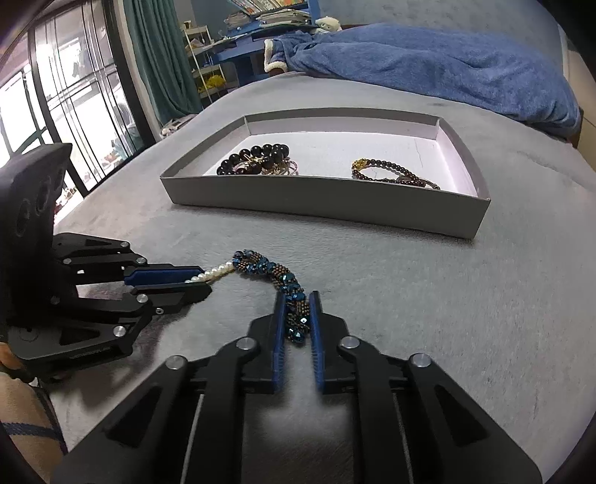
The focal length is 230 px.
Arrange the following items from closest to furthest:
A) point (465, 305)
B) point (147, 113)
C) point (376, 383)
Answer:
point (376, 383)
point (465, 305)
point (147, 113)

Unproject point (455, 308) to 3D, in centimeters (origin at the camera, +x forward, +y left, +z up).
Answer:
(10.4, -9.2, -3.7)

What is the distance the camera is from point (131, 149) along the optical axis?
1596 millimetres

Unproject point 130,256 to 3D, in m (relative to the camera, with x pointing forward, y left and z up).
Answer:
(0.136, 0.120, -0.009)

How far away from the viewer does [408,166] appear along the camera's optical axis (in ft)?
0.674

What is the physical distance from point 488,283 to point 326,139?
24.7 centimetres

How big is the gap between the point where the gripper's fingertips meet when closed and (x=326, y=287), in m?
0.021

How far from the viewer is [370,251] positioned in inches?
5.64

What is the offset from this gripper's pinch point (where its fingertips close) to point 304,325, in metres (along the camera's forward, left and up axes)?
(-0.020, -0.004, -0.004)

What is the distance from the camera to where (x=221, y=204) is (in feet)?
0.648

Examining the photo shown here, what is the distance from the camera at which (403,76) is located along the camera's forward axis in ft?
1.986

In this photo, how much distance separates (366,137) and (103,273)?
312mm

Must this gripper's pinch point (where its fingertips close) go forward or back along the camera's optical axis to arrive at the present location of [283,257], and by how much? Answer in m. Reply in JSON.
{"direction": "forward", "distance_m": 0.022}

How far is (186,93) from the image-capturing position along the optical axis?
1567mm

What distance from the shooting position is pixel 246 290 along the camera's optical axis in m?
0.137

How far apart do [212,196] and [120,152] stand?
2.249m

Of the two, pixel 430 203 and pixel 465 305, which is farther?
pixel 430 203

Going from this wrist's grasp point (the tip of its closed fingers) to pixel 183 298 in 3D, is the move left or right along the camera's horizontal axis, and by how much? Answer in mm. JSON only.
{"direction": "left", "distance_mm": 71}

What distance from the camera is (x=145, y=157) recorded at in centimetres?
39.0

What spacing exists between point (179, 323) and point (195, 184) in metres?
0.121

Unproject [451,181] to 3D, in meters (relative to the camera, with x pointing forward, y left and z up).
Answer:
(0.179, -0.152, 0.061)

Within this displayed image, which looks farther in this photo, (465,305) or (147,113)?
(147,113)

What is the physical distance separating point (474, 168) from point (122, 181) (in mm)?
514

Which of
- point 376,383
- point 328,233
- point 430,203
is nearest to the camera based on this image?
point 376,383

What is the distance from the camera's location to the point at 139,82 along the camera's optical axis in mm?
1210

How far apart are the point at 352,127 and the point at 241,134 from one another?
166 millimetres
